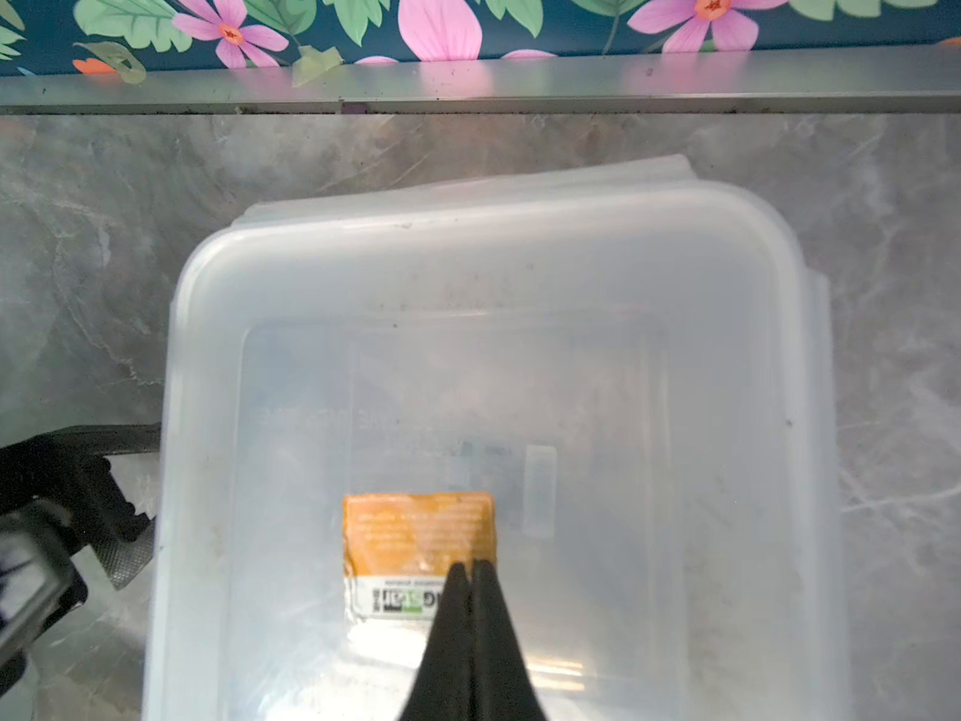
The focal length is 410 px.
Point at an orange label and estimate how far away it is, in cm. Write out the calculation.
Position in the image: (407, 533)
Edge pixels: (344, 536), (495, 534)
Size in the image = √((495 − 344)² + (536 − 534)²) = 151 px
Physical size ≈ 3.5 cm
Distance from the camera = focal length × physical size ÷ size in the image = 410 × 3.5 ÷ 151 = 9.5 cm
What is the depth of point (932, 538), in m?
0.140
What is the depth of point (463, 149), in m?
0.194
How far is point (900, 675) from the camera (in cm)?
13.9
